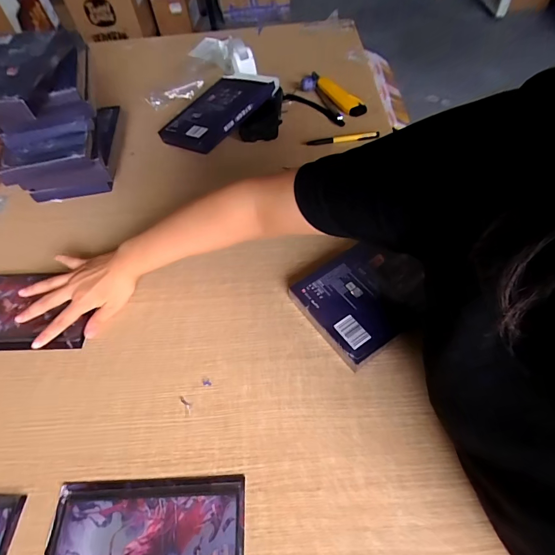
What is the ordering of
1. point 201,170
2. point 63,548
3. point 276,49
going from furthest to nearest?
point 276,49
point 201,170
point 63,548

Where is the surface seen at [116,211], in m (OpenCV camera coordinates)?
(-0.266, -0.110, 0.581)

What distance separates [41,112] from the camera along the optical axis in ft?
1.67

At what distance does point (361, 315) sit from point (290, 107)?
1.688 ft

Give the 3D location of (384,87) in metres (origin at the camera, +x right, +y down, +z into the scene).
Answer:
(0.411, -0.731, 1.352)

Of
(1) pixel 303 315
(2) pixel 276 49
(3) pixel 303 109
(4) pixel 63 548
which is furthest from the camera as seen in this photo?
(2) pixel 276 49

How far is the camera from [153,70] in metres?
1.08

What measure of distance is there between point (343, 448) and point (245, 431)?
0.11 m

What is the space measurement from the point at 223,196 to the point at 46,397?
31.8cm

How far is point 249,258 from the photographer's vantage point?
1.698 ft

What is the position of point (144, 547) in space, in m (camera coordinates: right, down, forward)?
(-0.123, 0.250, 0.326)

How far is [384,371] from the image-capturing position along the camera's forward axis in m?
0.42

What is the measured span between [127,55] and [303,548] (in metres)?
1.20

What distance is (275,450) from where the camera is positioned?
14.66 inches

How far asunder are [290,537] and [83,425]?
253 mm

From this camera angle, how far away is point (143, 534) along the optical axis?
0.33m

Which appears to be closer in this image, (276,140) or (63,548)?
(63,548)

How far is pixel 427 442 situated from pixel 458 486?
0.04 meters

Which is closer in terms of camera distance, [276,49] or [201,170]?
[201,170]

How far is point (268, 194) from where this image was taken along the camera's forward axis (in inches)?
14.13

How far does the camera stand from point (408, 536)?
0.33 meters

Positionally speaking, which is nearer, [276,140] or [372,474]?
[372,474]

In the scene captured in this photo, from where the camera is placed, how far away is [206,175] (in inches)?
25.14
